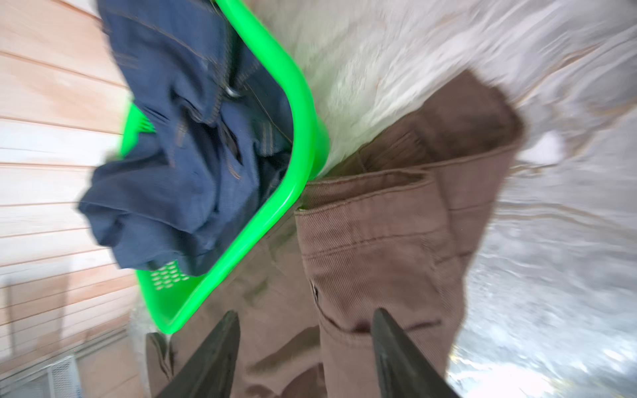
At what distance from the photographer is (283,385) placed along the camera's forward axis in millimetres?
310

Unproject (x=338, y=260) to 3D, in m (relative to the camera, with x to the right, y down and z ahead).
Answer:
(0.026, 0.044, 0.162)

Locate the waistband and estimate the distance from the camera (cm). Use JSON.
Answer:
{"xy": [365, 203], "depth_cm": 15.5}

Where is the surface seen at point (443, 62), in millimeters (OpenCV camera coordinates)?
(111, -98, 176)

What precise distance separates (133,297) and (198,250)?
1.925 feet

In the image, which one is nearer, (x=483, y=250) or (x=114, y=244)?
(x=483, y=250)

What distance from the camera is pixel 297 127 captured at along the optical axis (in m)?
0.14

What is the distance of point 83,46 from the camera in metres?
0.25

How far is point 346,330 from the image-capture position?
0.517 feet

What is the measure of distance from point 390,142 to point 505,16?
10.5 centimetres

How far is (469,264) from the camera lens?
0.573 ft

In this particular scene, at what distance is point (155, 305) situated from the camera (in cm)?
32.3

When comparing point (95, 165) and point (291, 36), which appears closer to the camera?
point (291, 36)

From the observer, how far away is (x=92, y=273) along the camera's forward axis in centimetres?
51.6

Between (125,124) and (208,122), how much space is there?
0.568ft

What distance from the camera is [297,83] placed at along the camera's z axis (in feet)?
0.47

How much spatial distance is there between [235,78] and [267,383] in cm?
39.6

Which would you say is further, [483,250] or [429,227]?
[483,250]
